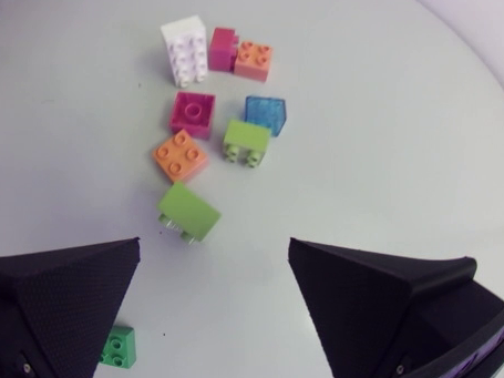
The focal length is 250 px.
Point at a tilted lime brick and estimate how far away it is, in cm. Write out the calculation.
Location: (188, 211)
Edge pixels: (164, 196), (209, 232)
Span in the image = √((209 - 164)² + (232 - 196)²) = 58 px
Real span ≈ 3.1 cm
Distance = focal length × real span / span in the image = 250 × 3.1 / 58 = 13.4 cm
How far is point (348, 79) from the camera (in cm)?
22.7
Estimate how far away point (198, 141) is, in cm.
21.0
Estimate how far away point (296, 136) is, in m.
0.21
